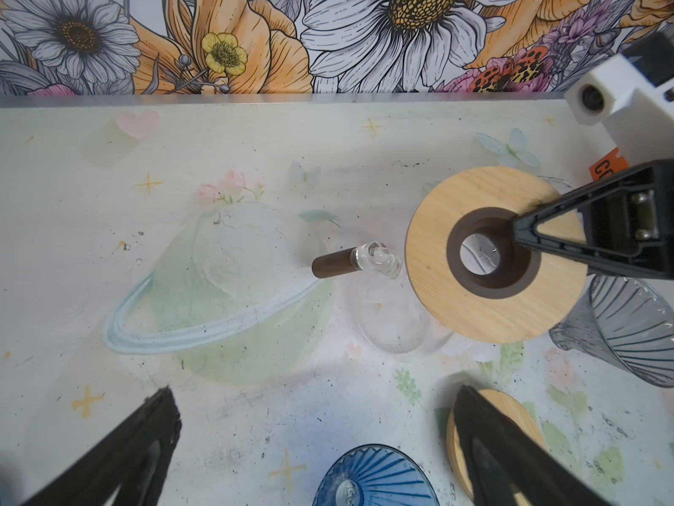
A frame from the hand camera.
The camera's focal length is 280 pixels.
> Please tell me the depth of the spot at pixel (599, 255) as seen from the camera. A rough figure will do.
8 inches
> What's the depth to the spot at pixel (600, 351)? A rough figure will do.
12 inches
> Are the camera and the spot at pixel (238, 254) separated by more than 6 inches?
yes
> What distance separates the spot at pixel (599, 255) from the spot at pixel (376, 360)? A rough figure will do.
8 inches
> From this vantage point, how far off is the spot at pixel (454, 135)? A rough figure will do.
19 inches
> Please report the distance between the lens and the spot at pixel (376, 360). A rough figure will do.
12 inches
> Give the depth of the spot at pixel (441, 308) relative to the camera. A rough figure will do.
8 inches
